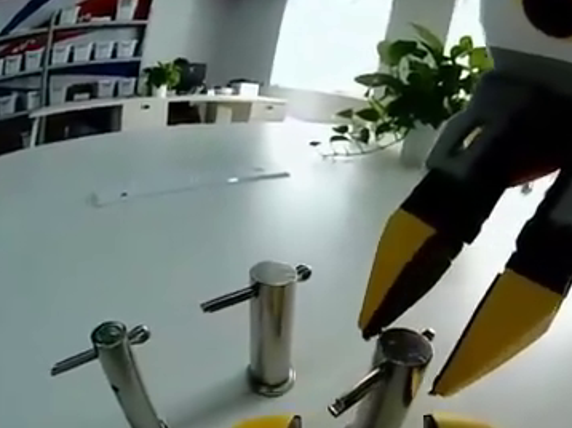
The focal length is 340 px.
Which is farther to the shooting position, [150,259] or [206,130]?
[206,130]

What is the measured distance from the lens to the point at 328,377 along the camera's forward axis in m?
0.17

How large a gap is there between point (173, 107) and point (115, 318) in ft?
13.80

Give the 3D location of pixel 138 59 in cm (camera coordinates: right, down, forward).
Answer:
(-234.3, -239.2, 446.7)

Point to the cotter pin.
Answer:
(350, 398)

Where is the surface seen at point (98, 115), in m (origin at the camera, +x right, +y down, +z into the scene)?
(-2.624, -1.417, 4.024)

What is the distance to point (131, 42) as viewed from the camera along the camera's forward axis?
4289mm

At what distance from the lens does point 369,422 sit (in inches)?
4.30

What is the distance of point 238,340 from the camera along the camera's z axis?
7.43 inches

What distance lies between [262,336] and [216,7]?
606.9cm

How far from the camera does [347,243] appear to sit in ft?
1.06

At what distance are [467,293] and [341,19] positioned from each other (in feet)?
12.78

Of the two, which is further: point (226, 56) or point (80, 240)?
point (226, 56)

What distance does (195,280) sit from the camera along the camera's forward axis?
0.24 metres

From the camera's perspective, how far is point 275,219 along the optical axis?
0.36 meters

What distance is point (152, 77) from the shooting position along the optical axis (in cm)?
301.2

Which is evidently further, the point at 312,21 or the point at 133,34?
the point at 133,34

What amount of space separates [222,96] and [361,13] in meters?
1.70
